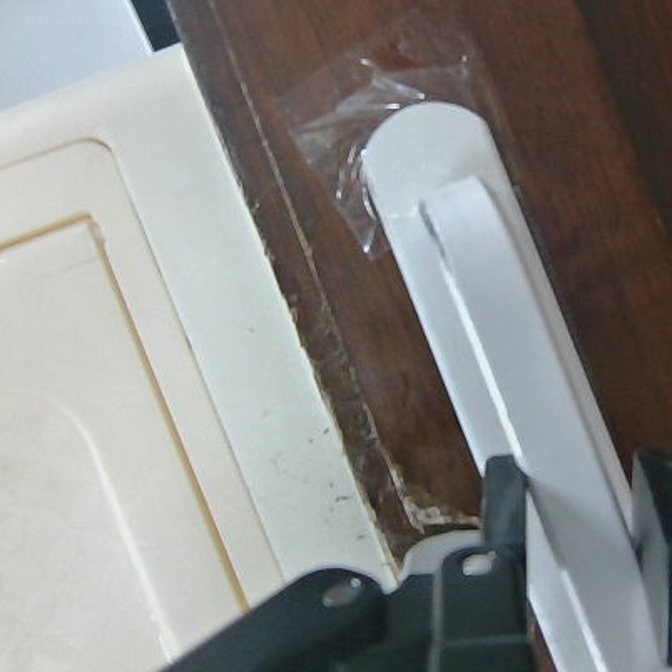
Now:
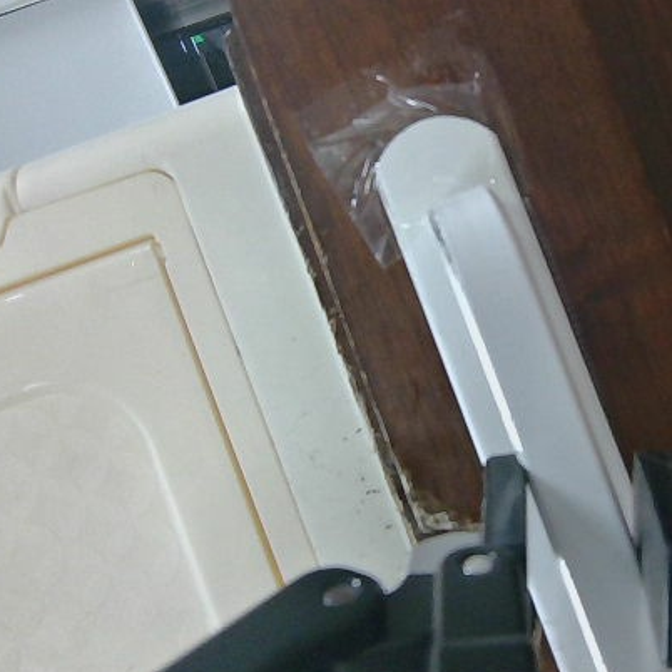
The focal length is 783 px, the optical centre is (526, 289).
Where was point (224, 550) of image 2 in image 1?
[179, 564]
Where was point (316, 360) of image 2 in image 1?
[277, 353]
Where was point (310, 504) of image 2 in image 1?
[273, 512]
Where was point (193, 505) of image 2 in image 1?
[142, 515]
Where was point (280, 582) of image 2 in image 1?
[241, 598]
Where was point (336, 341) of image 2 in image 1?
[299, 333]
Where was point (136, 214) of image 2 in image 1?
[69, 190]
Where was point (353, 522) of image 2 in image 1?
[322, 532]
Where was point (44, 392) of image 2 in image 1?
out of view
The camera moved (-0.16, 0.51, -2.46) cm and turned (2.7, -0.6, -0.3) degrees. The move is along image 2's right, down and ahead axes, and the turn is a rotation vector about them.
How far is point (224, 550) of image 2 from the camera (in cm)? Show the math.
Match in image 1: (179, 564)
Lens distortion: small
Corrected for the turn = (179, 564) rotated by (-2.7, 0.6, 0.3) degrees = (181, 603)
Shift in y = 603 − 550 = 53 px
Pixels from centre = 603 − 289 = 314 px
Depth = (focal length × move down − pixels from centre × move ahead) ÷ shift = (783 × 0.51 − 314 × (-2.46)) ÷ 53 = (399.33 − (-772.44)) ÷ 53 = 1171.77 ÷ 53 = 22.1 cm
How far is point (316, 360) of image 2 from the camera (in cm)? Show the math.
Match in image 1: (277, 353)
Lens distortion: small
Corrected for the turn = (277, 353) rotated by (-2.7, 0.6, 0.3) degrees = (284, 389)
Shift in x = 284 − 316 = -32 px
Pixels from centre = 284 − 526 = -242 px
Depth = (focal length × move right − pixels from centre × move ahead) ÷ shift = (783 × (-0.16) − (-242) × (-2.46)) ÷ (-32) = (-125.28 − 595.32) ÷ (-32) = -720.6 ÷ (-32) = 22.5 cm
